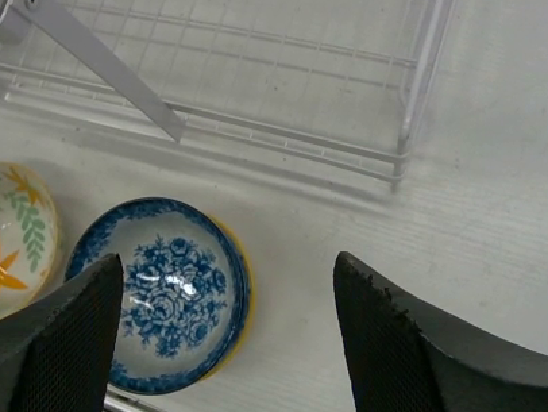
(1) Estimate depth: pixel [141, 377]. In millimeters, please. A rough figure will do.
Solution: It's about 326 mm away.
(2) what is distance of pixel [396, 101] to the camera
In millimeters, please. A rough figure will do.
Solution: I'd estimate 405 mm.
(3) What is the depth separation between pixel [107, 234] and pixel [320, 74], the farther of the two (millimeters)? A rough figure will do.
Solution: Pixel [320, 74] sits 77 mm further back.
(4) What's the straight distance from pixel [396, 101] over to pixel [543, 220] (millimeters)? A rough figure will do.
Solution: About 131 mm apart.
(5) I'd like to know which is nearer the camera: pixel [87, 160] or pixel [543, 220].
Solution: Looks like pixel [543, 220].
